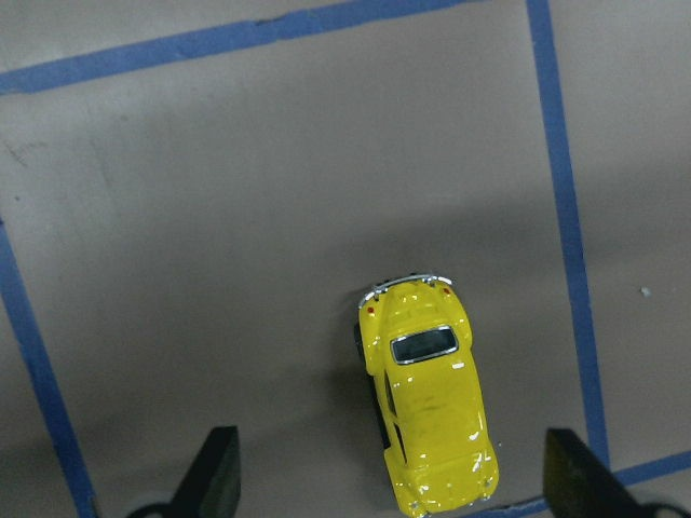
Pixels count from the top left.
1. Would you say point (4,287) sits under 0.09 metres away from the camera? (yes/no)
no
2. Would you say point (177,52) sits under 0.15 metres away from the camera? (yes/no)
no
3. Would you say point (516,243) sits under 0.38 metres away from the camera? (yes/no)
yes
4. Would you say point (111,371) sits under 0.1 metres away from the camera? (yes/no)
no
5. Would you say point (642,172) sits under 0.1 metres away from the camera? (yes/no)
no
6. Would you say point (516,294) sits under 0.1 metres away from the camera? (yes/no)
no
